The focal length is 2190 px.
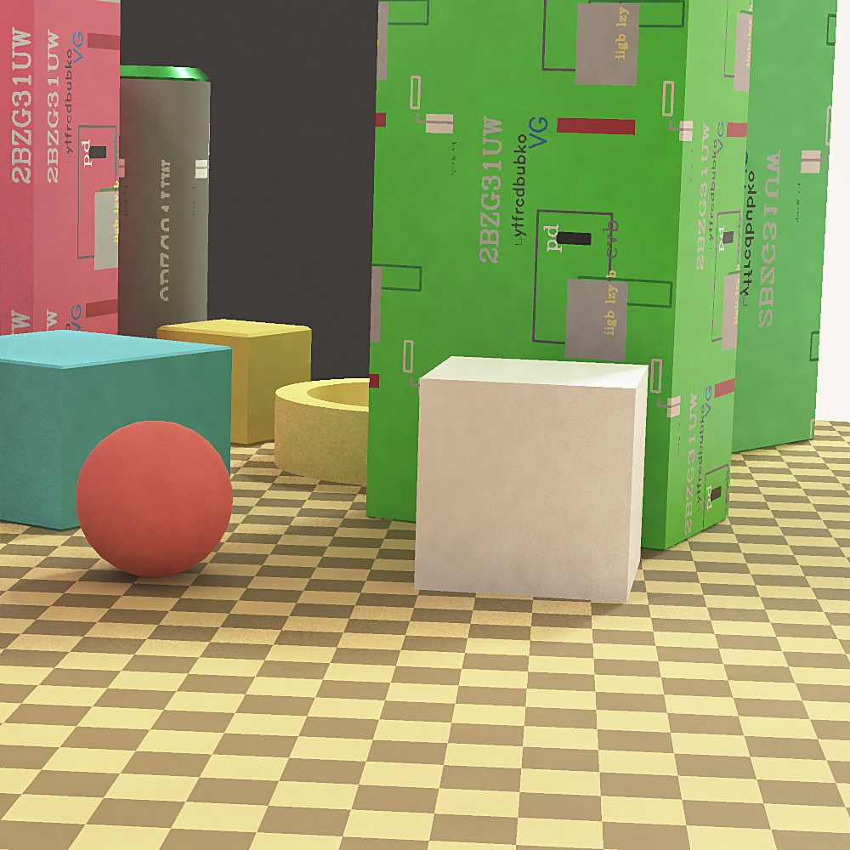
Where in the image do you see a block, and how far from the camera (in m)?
[530,478], 0.546 m

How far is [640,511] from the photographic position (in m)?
0.588

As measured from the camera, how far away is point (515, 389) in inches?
21.40

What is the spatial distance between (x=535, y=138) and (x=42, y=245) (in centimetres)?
19.7

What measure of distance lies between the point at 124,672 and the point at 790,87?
1.393 feet

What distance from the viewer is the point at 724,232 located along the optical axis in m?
0.637

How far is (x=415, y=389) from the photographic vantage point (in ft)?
2.094

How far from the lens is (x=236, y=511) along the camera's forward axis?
0.656 m

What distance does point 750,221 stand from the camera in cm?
78.8

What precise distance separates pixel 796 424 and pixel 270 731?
442mm

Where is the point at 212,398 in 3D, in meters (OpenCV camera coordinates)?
(-0.065, -0.008, 0.667)

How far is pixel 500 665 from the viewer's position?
0.480m

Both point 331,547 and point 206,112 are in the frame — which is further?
point 206,112

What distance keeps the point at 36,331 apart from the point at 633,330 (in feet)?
0.733

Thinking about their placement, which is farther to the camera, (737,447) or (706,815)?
(737,447)

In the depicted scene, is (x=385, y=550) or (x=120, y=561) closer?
(x=120, y=561)

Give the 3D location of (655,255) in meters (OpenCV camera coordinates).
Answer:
(0.063, -0.047, 0.603)

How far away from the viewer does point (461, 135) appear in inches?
24.52
